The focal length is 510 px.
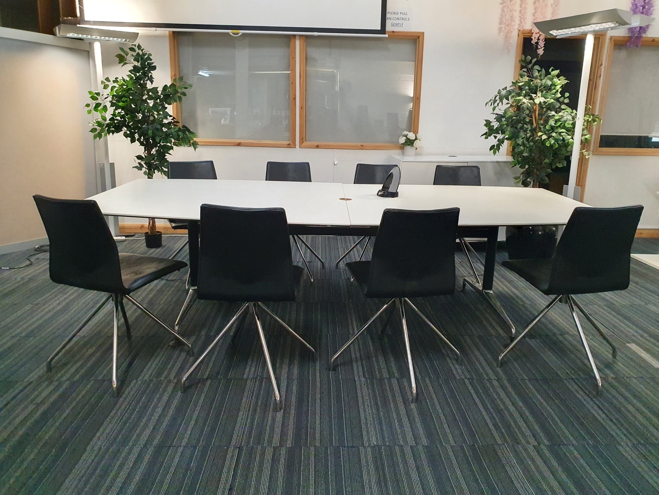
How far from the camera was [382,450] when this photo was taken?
216 centimetres

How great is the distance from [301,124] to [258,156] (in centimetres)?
60

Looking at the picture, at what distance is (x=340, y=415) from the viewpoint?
2396mm

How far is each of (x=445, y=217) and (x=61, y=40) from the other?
15.0ft

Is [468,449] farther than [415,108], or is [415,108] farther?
[415,108]

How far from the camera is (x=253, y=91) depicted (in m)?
5.71

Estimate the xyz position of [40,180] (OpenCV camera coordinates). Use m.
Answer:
(-2.86, -0.66, 5.05)

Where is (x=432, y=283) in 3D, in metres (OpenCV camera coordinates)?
(0.53, 0.18, 2.61)

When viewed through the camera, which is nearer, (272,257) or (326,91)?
(272,257)

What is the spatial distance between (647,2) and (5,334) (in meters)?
6.53

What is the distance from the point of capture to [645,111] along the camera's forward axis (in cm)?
571

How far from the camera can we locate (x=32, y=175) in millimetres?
4969

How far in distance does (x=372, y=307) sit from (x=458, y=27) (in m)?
3.51

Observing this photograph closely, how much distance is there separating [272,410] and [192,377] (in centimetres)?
55

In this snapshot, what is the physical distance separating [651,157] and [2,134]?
6724 millimetres

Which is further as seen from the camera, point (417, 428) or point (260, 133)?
point (260, 133)

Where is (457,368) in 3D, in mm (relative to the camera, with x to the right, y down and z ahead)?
(722, 678, 2871)

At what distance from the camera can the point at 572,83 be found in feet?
24.2

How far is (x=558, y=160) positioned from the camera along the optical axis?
16.4 feet

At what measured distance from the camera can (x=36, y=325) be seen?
329cm

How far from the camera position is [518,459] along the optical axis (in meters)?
2.12
